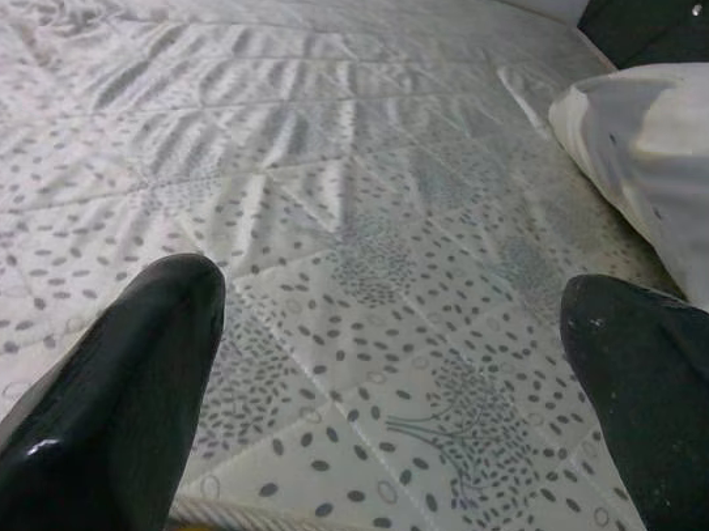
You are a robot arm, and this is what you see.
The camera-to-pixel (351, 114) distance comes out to 56.9 centimeters.
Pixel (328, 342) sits 32.0 centimeters from the camera.
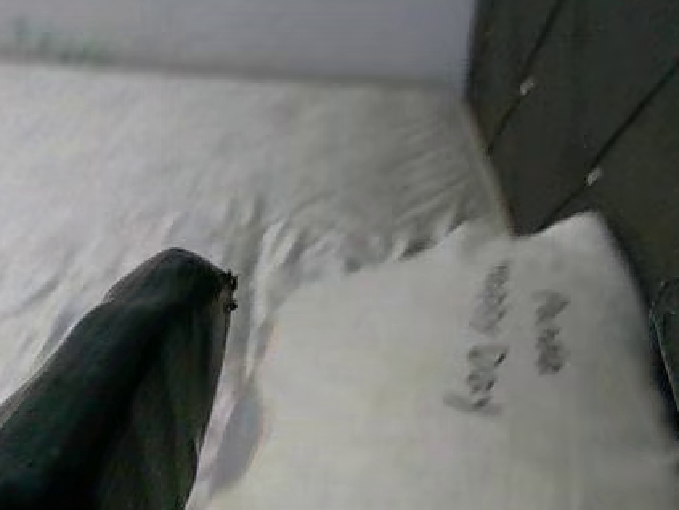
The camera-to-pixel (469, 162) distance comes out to 98.7 centimeters.
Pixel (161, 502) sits 7.9 centimeters from the camera.
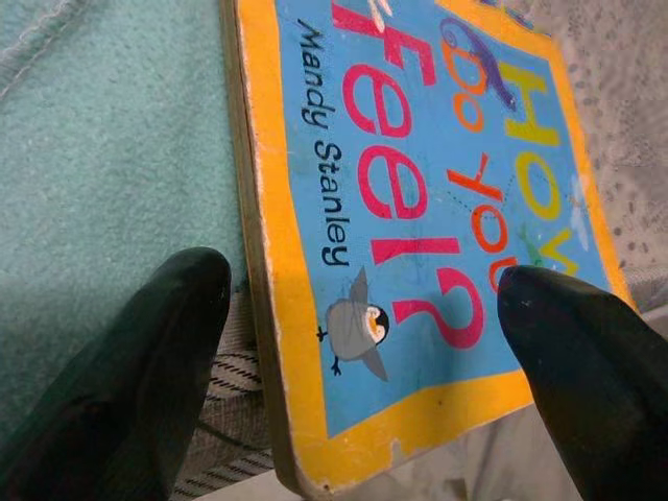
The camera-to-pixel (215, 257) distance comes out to 8.9 centimeters.
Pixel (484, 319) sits 12.9 centimeters from the camera.
